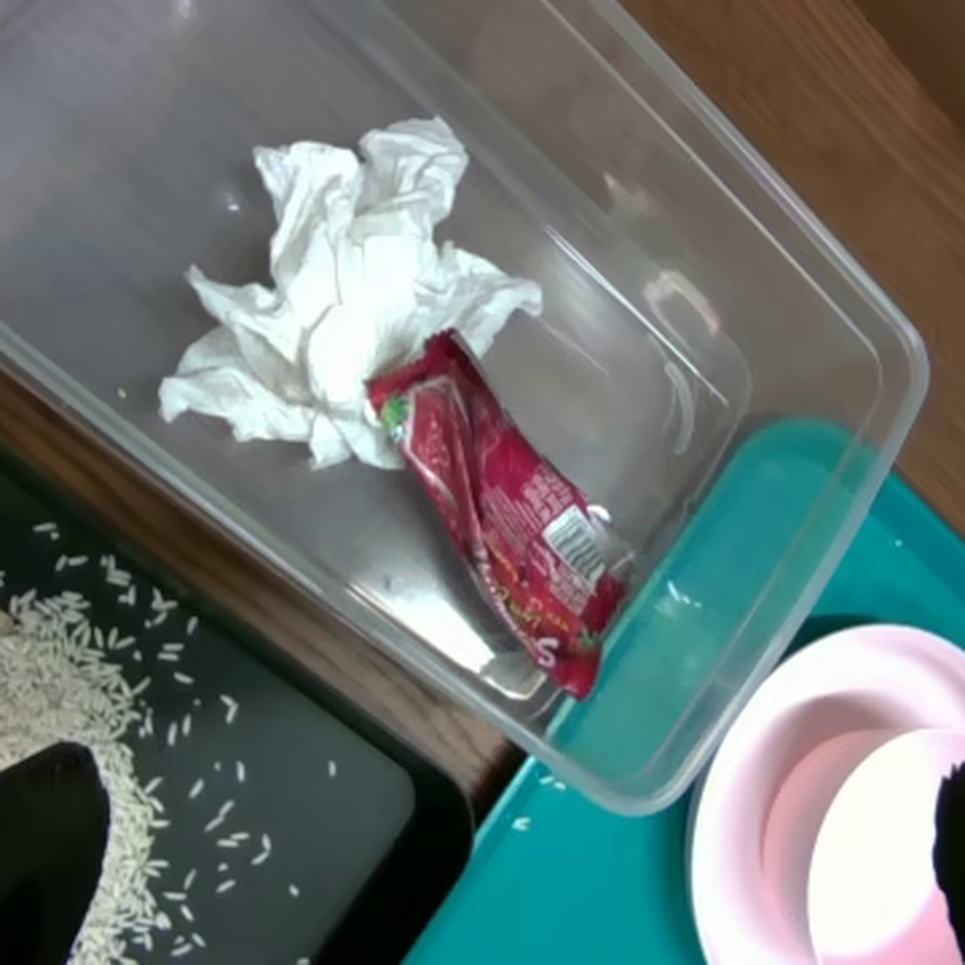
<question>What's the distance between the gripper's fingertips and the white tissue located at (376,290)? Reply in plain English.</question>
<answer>The distance separating the white tissue located at (376,290) from the fingertips is 21.0 centimeters.</answer>
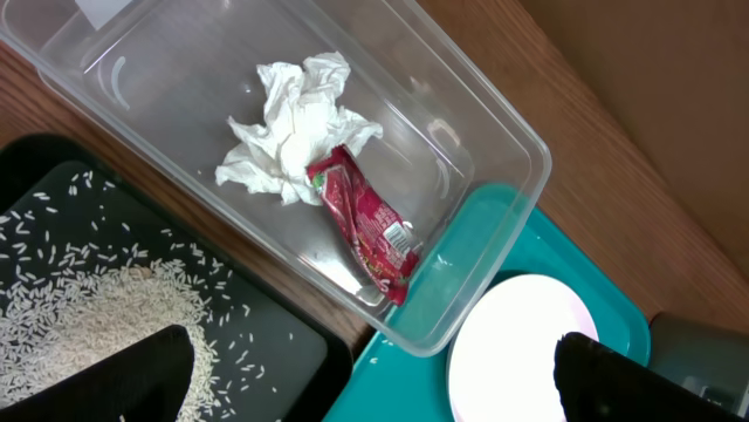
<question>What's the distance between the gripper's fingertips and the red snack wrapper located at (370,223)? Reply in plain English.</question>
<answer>The distance separating the red snack wrapper located at (370,223) from the fingertips is 21.6 centimeters.</answer>
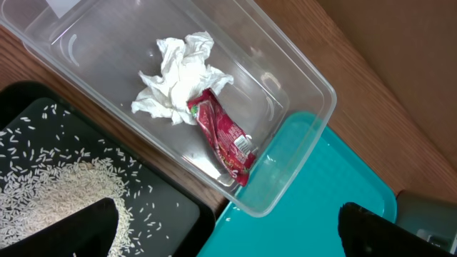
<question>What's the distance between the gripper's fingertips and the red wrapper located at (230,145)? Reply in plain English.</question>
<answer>The distance separating the red wrapper located at (230,145) from the fingertips is 22.5 centimeters.</answer>
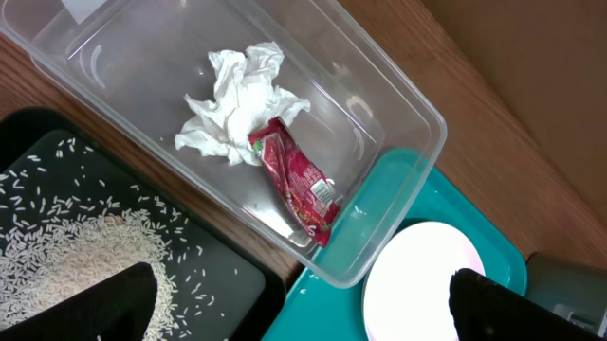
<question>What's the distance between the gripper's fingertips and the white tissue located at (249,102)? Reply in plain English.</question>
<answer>The distance separating the white tissue located at (249,102) from the fingertips is 20.9 centimeters.</answer>
